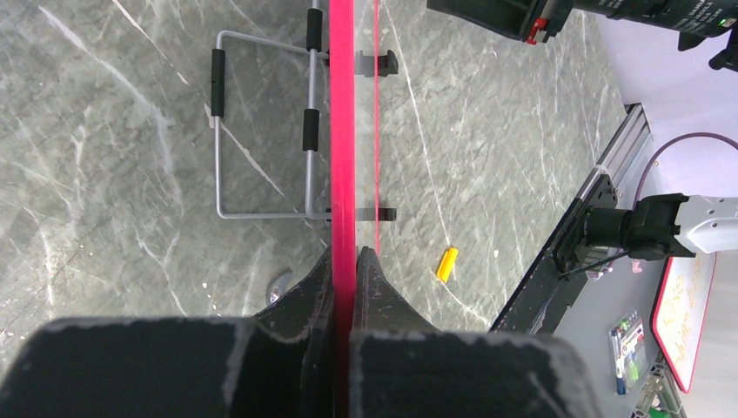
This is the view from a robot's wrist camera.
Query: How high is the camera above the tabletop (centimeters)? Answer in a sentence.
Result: It's 33.1 cm up.
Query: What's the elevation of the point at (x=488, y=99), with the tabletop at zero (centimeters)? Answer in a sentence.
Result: It's 0.0 cm up.
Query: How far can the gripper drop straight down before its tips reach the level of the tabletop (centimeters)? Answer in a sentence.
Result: The tips are 20.3 cm up.
